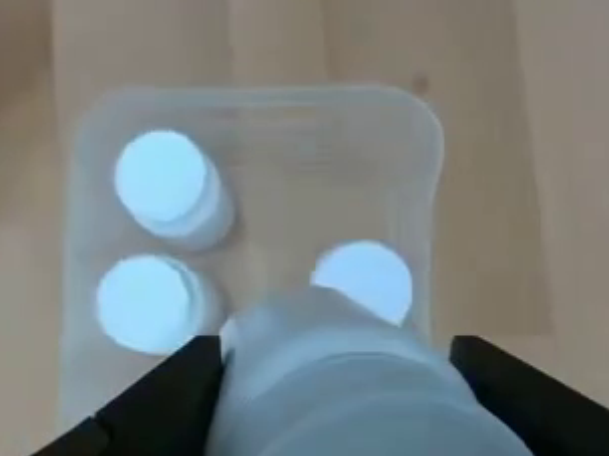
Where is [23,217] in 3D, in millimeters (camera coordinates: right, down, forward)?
(-144, -5, 323)

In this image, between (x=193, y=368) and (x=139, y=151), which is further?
(x=139, y=151)

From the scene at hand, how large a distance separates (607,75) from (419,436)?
31.8 centimetres

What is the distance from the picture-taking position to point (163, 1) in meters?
0.339

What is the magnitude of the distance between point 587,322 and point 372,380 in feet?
0.925

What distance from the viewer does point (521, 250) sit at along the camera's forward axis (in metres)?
0.323

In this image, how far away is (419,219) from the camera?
0.324 meters

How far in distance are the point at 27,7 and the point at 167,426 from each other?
32.9 centimetres

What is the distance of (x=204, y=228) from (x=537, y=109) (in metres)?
0.177

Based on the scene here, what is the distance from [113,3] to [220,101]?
0.079m

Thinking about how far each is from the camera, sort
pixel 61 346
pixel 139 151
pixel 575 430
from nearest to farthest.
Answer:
pixel 575 430 → pixel 139 151 → pixel 61 346

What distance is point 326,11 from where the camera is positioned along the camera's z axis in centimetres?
33.9

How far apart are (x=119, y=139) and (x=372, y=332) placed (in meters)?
0.274

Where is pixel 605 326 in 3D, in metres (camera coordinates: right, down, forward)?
(0.143, 0.047, 0.318)

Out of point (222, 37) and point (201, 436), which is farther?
point (222, 37)

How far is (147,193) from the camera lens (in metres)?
0.252

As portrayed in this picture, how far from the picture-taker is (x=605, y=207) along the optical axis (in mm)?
326

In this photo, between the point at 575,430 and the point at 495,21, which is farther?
the point at 495,21

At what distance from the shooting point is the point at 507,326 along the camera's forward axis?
318mm

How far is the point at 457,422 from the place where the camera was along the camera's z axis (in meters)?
0.065

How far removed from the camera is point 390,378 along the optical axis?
69 mm

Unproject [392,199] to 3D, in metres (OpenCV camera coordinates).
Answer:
(0.043, -0.014, 0.326)

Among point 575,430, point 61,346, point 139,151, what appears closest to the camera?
point 575,430
